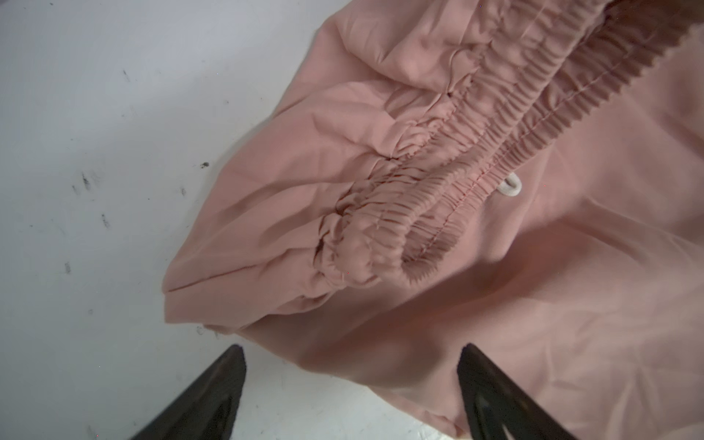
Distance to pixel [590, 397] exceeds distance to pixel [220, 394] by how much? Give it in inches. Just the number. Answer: 1.6
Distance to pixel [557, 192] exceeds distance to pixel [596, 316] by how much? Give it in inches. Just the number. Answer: 0.9
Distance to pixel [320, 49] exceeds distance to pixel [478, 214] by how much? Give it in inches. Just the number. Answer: 2.2
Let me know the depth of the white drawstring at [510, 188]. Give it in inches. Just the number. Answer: 5.2
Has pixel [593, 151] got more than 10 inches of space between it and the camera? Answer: No.
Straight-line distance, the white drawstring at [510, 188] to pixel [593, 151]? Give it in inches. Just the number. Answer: 2.3
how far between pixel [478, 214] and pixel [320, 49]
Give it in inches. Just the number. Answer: 6.4
